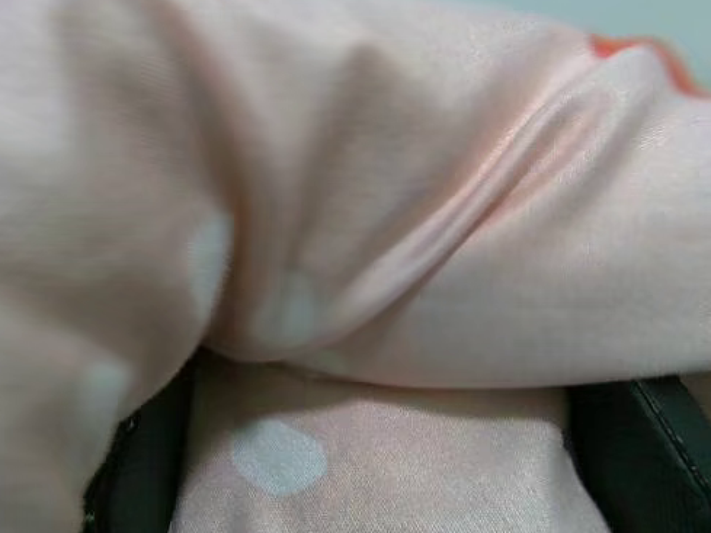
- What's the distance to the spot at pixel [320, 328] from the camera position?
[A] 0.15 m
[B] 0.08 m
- B
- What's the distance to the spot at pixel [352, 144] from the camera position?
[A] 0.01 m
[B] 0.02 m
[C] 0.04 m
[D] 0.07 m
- D
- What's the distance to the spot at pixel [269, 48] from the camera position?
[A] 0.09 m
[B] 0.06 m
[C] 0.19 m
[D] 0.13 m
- B
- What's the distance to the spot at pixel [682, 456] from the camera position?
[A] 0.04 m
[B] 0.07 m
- B
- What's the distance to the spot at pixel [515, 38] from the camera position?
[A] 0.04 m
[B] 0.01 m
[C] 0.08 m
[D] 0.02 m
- C
